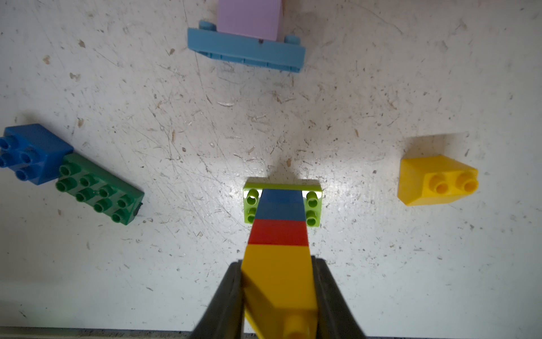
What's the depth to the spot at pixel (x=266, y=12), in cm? Around 9.8 cm.
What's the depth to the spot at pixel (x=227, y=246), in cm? Around 18.2 cm.
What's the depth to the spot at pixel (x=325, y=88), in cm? Around 13.7 cm.
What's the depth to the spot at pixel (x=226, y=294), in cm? Around 7.3 cm.
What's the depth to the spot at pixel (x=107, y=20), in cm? Around 13.0 cm.
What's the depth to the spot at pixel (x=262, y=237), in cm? Around 10.6 cm.
